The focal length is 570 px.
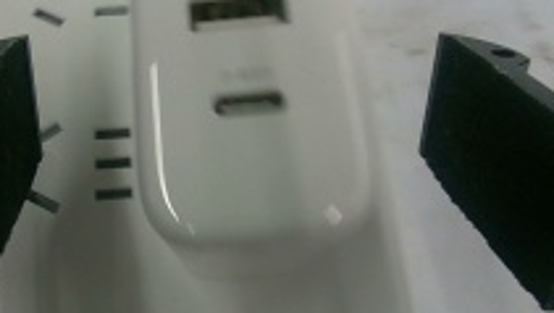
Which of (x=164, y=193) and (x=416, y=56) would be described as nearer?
(x=164, y=193)

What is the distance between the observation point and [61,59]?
0.118 m

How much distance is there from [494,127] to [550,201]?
0.046 feet

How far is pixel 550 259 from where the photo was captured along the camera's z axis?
0.085 metres

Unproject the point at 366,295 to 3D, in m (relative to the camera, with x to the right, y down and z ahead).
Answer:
(0.016, 0.026, 0.113)

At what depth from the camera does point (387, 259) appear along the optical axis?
0.378 ft

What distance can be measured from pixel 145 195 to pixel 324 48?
50mm

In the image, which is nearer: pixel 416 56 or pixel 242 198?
pixel 242 198

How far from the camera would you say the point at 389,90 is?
0.159 m

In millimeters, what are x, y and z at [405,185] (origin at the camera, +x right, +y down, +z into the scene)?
(32, 7, 152)

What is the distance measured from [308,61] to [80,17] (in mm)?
52

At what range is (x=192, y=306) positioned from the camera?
108 millimetres

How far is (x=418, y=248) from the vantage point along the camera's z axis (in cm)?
14.8

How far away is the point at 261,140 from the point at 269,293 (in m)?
0.030

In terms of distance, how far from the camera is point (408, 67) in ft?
0.531

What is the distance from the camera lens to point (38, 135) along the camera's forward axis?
4.42 inches

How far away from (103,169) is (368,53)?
8.3cm

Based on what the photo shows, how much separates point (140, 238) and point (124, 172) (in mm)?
14

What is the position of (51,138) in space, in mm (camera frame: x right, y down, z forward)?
(-47, -4, 113)

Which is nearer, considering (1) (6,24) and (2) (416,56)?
(1) (6,24)

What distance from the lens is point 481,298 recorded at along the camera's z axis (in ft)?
0.481
